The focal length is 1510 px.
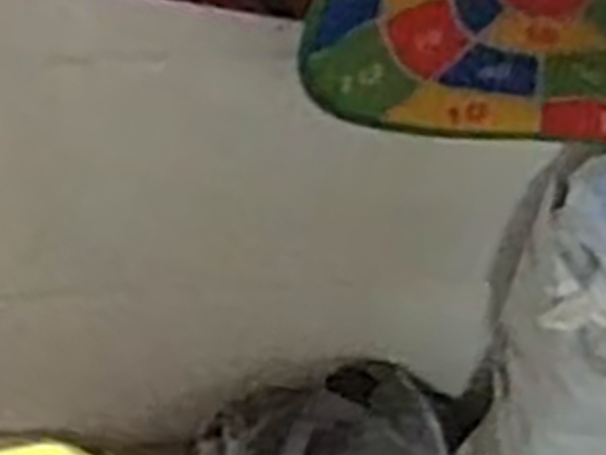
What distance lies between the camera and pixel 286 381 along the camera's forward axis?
4.421 feet

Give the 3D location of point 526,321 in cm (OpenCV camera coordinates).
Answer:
(15.8, 6.6, 106.9)

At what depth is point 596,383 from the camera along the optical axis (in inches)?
41.00

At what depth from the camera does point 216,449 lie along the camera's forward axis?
136.8 cm

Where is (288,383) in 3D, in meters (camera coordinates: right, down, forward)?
(-0.012, 0.137, 1.348)

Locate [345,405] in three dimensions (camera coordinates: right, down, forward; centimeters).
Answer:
(3.8, 15.7, 135.2)

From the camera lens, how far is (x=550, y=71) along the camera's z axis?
37.77 inches

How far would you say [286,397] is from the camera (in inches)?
53.28

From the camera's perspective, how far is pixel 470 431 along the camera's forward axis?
1.394 meters

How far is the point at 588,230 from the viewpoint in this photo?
1026 mm

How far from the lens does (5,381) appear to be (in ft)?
4.339

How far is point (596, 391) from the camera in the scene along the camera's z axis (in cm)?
104.6
